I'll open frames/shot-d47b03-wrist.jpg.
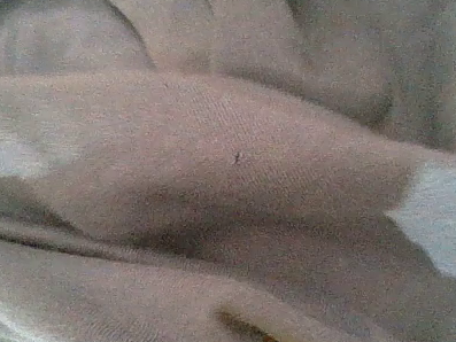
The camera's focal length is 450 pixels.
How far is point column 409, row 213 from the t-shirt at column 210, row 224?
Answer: Around 4.5 centimeters.
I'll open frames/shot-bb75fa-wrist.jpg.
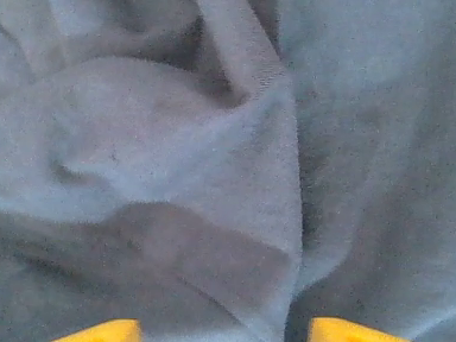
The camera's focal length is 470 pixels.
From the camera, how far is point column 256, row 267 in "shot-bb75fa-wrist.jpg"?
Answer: Somewhere near 16.6 centimeters.
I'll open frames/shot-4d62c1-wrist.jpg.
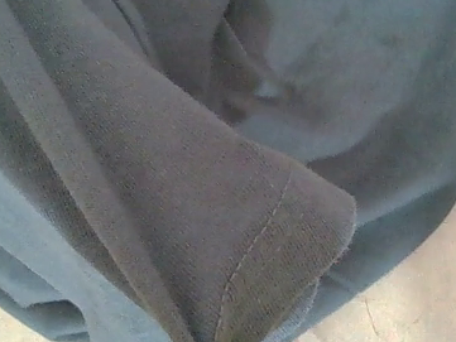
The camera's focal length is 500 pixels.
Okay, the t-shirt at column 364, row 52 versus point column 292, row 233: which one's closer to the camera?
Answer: Should be point column 292, row 233.
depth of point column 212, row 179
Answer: Somewhere near 10.2 centimeters.
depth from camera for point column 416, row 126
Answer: Point column 416, row 126 sits about 22.3 centimeters away.
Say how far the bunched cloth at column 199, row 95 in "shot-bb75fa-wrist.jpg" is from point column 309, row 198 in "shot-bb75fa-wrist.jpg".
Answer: Around 5.9 centimeters, point to point.
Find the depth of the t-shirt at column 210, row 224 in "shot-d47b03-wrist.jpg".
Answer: That's 10.9 centimeters.
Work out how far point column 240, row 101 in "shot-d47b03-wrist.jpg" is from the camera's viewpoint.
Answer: It's 10.3 centimeters away.
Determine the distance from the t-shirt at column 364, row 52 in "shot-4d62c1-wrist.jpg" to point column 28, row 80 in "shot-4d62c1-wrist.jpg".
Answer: Approximately 17.8 centimeters.
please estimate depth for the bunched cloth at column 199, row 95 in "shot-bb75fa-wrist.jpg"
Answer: It's about 16.0 centimeters away.
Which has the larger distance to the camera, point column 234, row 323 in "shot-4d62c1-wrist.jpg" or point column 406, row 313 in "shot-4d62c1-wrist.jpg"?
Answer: Point column 406, row 313 in "shot-4d62c1-wrist.jpg" is farther.
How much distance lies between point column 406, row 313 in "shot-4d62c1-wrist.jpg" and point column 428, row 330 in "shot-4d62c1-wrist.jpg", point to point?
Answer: Roughly 1.2 centimeters.
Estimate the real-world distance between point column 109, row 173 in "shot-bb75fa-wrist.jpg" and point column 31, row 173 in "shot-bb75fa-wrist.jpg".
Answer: About 3.0 centimeters.
